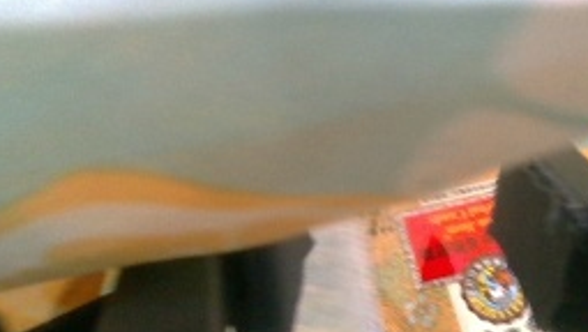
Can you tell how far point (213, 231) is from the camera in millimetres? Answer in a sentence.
Its depth is about 71 mm.

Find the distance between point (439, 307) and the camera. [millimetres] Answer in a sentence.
I'd estimate 120 mm.

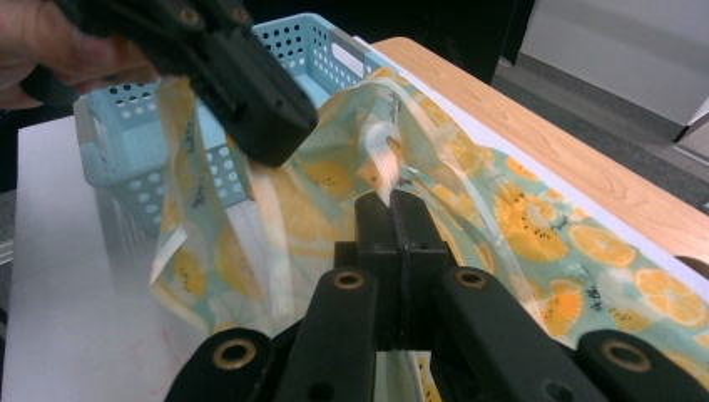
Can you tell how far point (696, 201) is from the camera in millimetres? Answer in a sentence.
Its depth is about 1159 mm.

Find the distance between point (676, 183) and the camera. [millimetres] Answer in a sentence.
I'd estimate 1218 mm.

